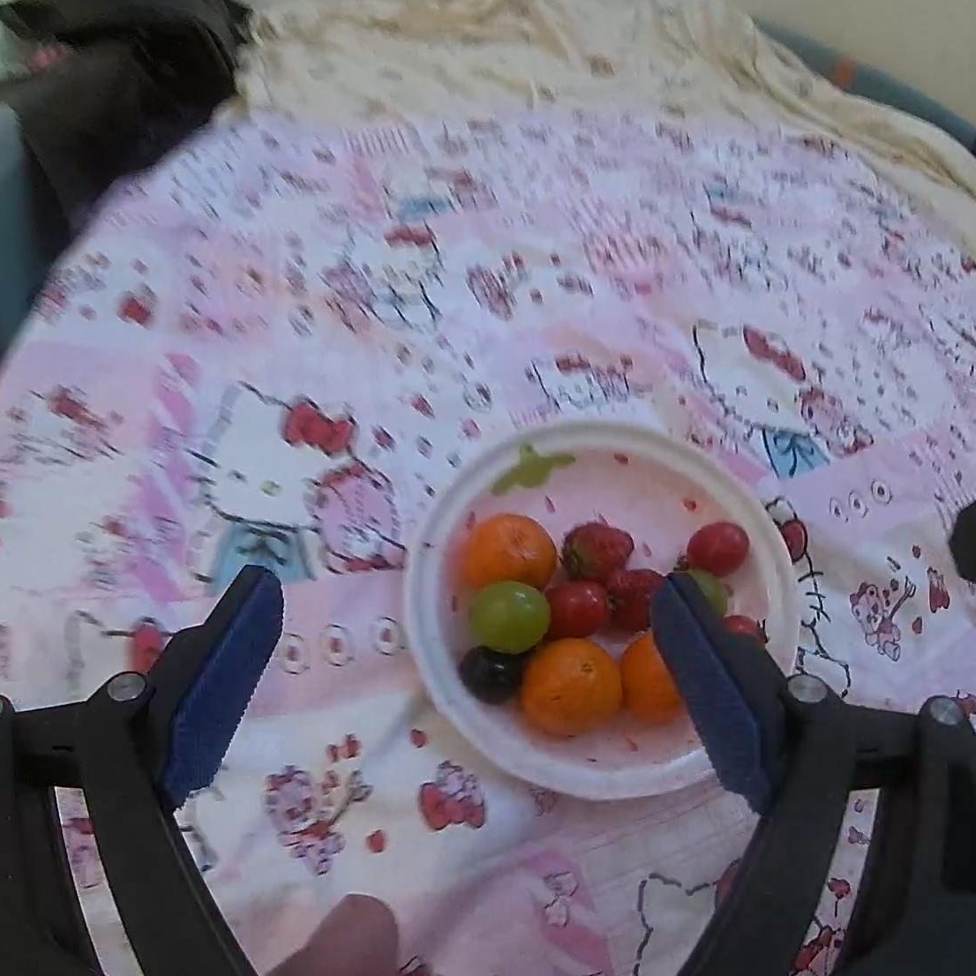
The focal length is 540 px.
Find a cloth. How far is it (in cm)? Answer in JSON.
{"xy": [572, 33], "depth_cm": 95.1}
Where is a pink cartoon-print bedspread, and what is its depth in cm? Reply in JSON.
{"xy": [292, 325], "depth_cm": 35.0}
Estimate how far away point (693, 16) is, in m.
0.952
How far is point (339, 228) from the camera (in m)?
0.438
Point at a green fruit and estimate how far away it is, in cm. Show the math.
Location: (507, 615)
Endpoints: (469, 618), (549, 618)
Size in the image = 549 - 469 = 80 px
Physical size ≈ 3.4 cm
Distance from the camera = focal length × physical size / size in the image = 540 × 3.4 / 80 = 22.9 cm
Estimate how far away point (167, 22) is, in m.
0.632
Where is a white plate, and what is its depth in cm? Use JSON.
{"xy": [649, 484], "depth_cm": 29.3}
